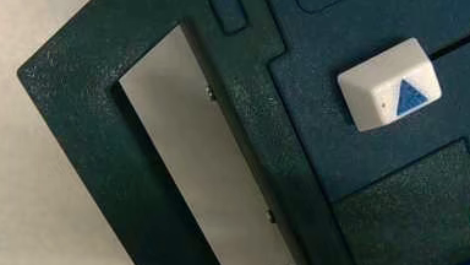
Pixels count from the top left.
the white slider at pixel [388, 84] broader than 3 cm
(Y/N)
N
